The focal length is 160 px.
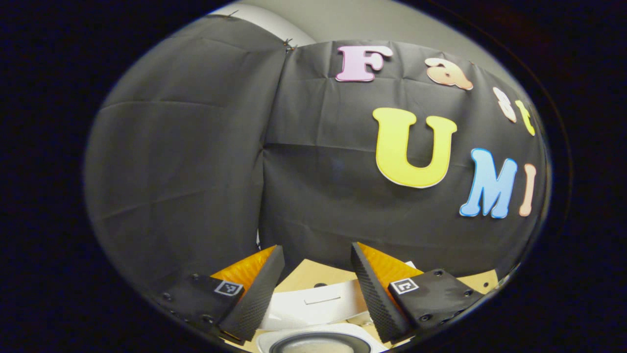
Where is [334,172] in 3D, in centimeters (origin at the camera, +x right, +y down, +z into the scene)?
(9.1, -3.0, 67.5)

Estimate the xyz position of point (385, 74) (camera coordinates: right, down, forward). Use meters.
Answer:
(0.352, -0.577, 0.543)

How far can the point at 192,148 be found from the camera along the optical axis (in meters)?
0.49

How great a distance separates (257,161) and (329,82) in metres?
0.60

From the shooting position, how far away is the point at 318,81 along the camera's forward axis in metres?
0.68

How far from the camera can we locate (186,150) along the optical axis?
46.9cm

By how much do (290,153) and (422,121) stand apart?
641mm

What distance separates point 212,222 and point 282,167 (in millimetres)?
471

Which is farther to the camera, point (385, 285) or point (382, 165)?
point (382, 165)

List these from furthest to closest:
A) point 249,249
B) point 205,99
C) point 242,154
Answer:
point 249,249, point 242,154, point 205,99

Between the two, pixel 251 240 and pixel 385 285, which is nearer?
pixel 385 285

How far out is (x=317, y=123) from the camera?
2.282 feet

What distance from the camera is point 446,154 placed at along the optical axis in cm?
45.4

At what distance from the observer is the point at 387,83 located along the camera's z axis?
54.6 centimetres

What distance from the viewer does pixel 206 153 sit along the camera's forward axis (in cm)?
54.5

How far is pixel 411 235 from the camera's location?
21.21 inches

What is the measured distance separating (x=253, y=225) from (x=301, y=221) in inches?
11.74

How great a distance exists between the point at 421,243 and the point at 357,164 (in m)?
0.51

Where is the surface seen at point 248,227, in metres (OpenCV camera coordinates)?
(-0.363, 0.312, 0.779)

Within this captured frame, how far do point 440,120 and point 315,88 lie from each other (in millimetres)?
631

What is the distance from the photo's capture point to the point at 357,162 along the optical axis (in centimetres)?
62.9

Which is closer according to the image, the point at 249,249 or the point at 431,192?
the point at 431,192

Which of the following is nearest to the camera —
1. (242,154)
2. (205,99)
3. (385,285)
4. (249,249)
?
(385,285)
